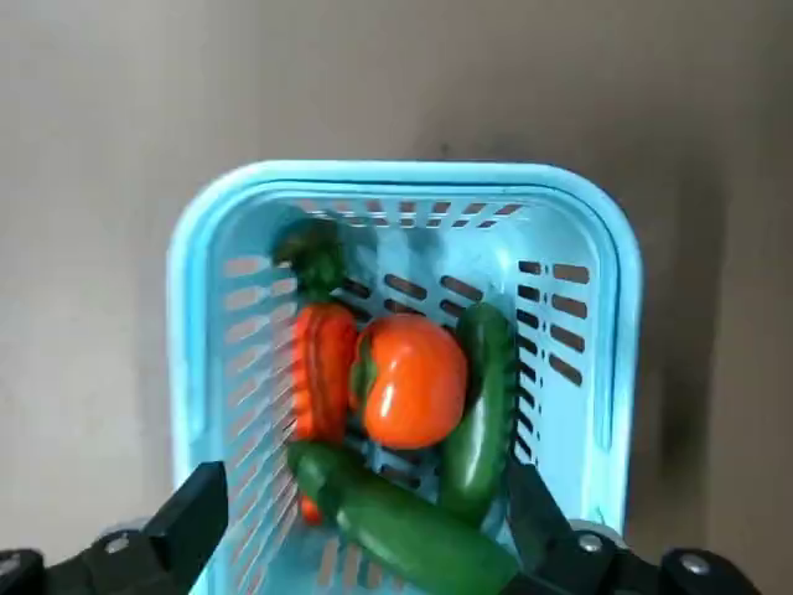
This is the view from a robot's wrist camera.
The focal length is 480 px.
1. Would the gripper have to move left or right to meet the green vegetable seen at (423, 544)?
Right.
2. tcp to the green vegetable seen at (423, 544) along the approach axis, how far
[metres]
Roughly 0.120 m.
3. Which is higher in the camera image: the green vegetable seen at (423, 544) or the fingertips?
The fingertips.
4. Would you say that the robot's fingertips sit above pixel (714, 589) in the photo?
Yes.
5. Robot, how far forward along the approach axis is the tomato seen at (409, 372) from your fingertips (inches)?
Roughly 5.0 in.
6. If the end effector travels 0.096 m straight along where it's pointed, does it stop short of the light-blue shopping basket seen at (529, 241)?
Yes.
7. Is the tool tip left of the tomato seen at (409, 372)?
Yes.
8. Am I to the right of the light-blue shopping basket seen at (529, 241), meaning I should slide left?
No.
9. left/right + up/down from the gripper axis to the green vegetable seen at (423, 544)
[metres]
Right by 0.023 m and down by 0.107 m.
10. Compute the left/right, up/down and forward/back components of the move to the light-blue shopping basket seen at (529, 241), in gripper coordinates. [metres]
Right by 0.088 m, up by 0.074 m and forward by 0.147 m.
